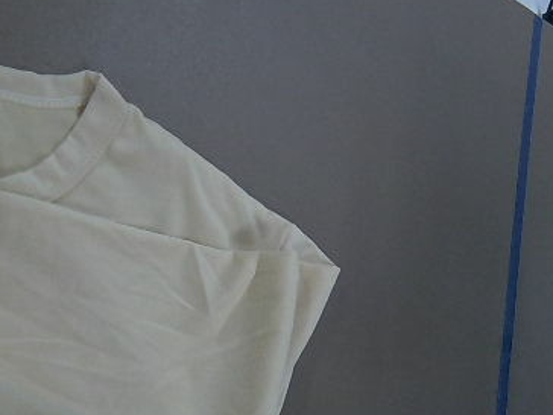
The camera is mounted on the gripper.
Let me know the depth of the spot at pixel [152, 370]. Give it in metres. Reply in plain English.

The spot at pixel [152, 370] lies at roughly 0.346 meters from the camera.

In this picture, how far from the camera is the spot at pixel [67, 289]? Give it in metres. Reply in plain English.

From the viewpoint of this photo, the spot at pixel [67, 289] is 0.334 meters away.

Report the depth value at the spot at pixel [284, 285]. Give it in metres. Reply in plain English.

Looking through the camera, the spot at pixel [284, 285] is about 0.376 meters away.

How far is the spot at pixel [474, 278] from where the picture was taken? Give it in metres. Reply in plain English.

The estimated depth of the spot at pixel [474, 278] from the camera is 0.481 meters.

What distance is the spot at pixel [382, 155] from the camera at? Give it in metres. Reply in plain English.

The spot at pixel [382, 155] sits 0.456 meters from the camera.

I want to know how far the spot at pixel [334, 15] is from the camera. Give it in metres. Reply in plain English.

The spot at pixel [334, 15] sits 0.455 meters from the camera.

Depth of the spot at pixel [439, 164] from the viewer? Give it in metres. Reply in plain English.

Relative to the camera, the spot at pixel [439, 164] sits at a depth of 0.482 meters.

